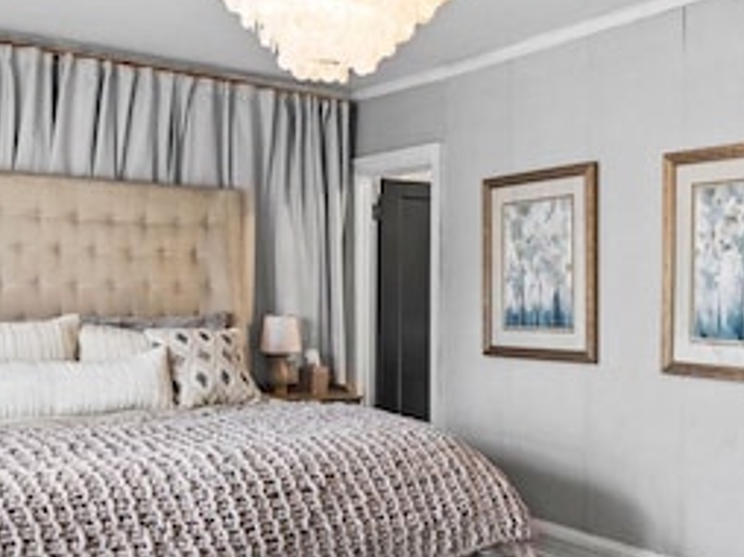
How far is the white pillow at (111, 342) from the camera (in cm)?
409.0
